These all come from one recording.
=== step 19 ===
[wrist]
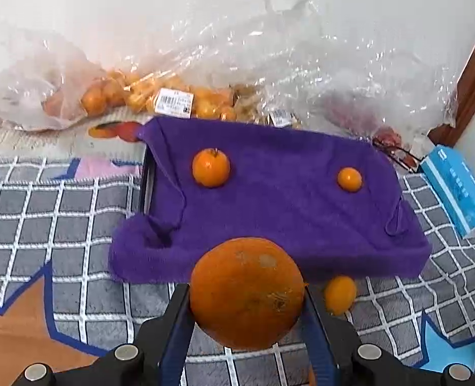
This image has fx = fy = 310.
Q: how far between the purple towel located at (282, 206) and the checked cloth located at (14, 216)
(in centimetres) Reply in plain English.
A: Just about 30.8 cm.
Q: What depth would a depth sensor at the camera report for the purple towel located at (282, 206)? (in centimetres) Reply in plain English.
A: Approximately 36.0 cm.
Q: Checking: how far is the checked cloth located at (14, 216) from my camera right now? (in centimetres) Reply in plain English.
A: Close to 27.9 cm.
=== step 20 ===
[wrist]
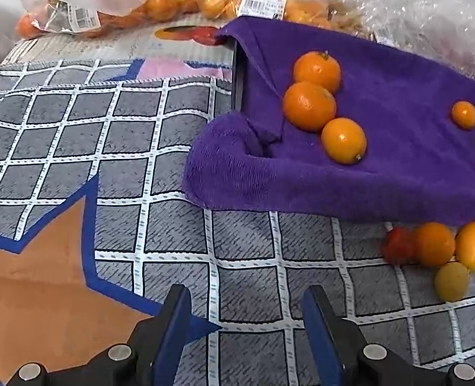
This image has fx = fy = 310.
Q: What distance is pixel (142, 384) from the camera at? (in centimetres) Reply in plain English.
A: Close to 6.5 cm.
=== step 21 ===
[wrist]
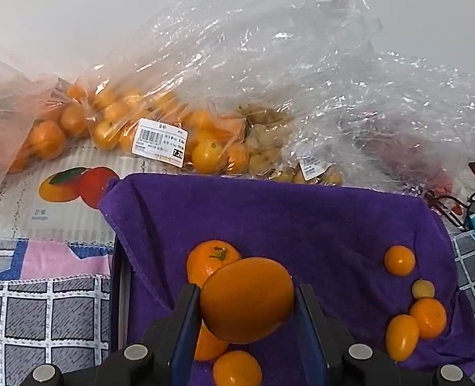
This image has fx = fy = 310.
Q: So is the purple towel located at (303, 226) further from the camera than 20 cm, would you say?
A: yes
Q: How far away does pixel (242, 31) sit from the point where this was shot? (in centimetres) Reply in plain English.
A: Approximately 26.5 cm.
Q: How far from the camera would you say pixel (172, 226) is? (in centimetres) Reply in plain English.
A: 25.8 cm from the camera.
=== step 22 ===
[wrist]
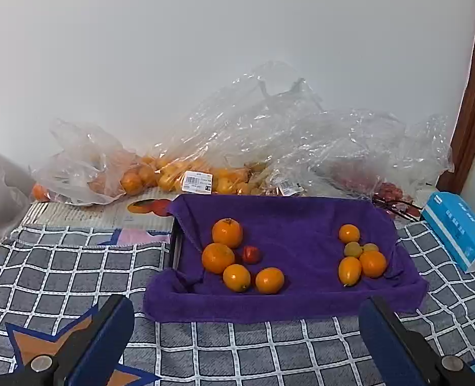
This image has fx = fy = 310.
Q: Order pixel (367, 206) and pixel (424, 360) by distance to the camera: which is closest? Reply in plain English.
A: Pixel (424, 360) is closest.
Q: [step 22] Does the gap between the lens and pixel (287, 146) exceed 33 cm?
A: yes
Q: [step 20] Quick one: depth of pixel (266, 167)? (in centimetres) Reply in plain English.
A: Estimated at 17.4 cm.
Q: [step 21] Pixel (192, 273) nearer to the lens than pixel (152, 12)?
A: yes
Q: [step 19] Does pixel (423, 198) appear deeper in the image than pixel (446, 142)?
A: no
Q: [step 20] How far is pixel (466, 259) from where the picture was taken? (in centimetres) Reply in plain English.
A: Around 18.1 cm.
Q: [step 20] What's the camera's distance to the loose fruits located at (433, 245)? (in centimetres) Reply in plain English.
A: The depth is 17.6 cm.
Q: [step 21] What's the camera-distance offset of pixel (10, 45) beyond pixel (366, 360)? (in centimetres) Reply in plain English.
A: Around 19.6 cm, I think.
